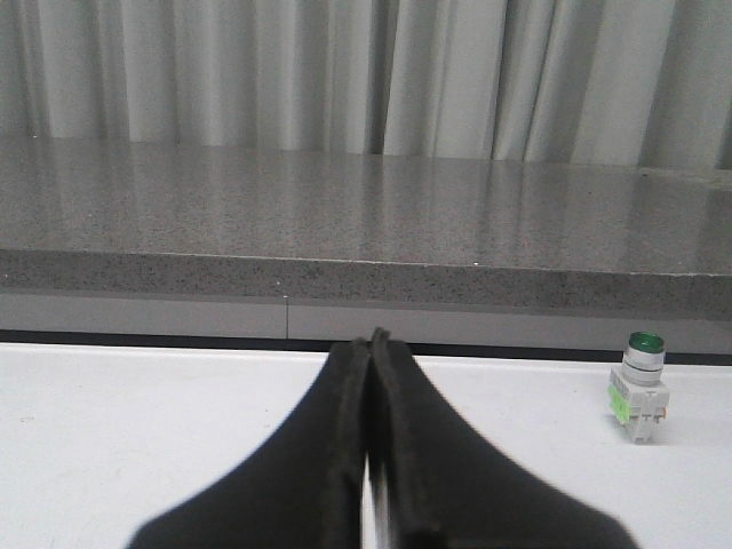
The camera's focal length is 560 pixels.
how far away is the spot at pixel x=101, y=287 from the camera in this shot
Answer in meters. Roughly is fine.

0.52

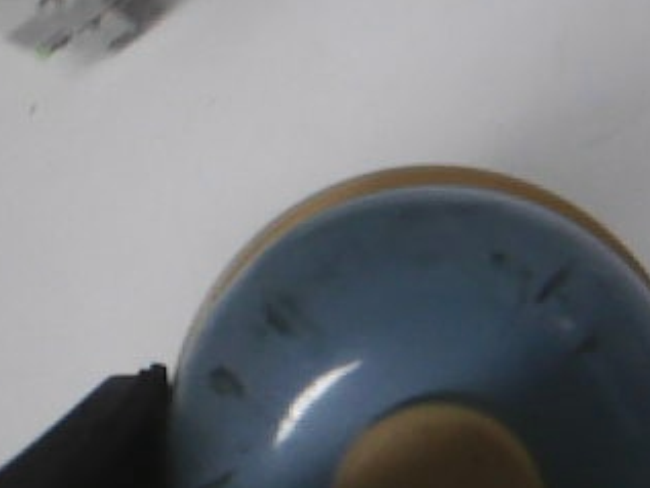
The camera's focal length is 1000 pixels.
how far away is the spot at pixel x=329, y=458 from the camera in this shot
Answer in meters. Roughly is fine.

0.09

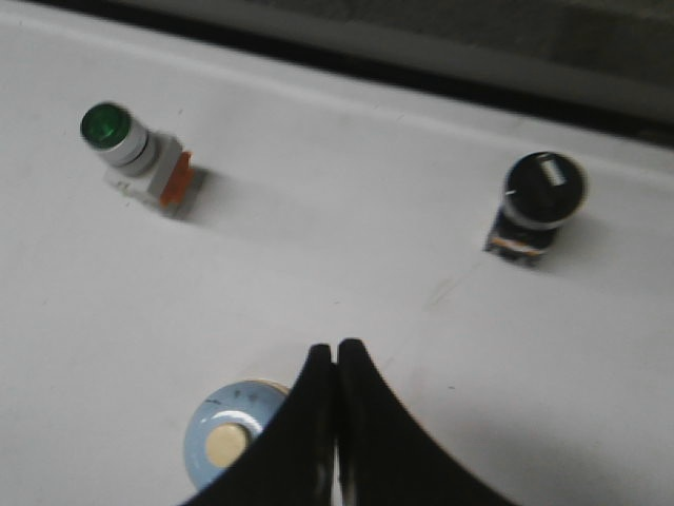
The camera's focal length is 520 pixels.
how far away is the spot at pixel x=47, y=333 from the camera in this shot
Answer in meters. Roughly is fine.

0.32

